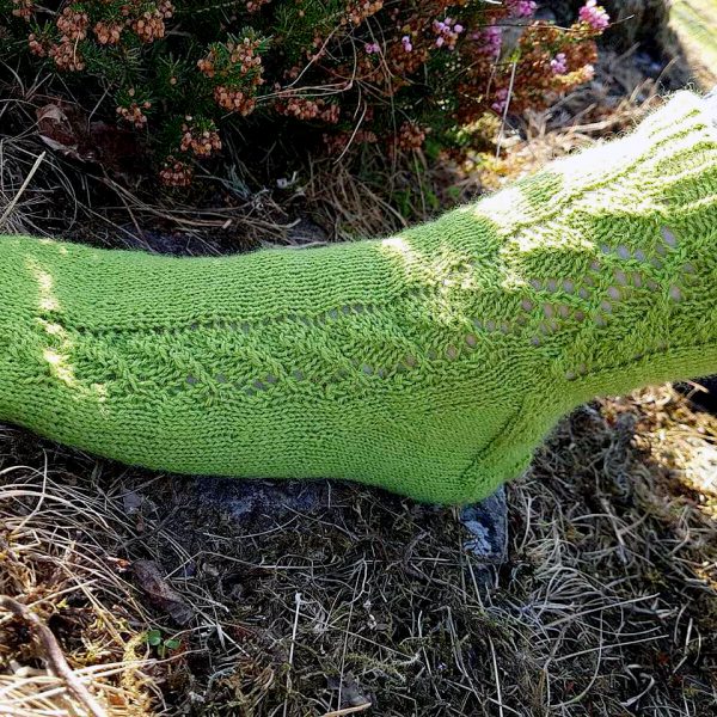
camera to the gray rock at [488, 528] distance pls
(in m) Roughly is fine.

0.51

